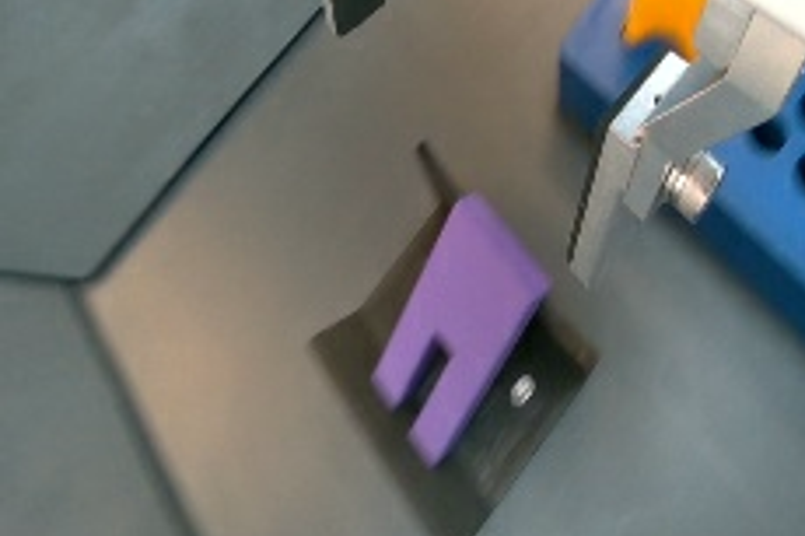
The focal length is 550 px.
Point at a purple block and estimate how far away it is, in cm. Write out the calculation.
Pixel: (477, 289)
Edge pixels: (411, 305), (501, 359)
Span in the image = sqrt((501 - 411)^2 + (359 - 305)^2) = 105 px
Actual span: about 5.4 cm
Distance = focal length * actual span / span in the image = 550 * 5.4 / 105 = 28.3 cm
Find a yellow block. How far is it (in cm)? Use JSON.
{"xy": [666, 1], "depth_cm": 28.0}
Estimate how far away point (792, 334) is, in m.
0.300
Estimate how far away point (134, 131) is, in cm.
37.8
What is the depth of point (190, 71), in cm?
38.3
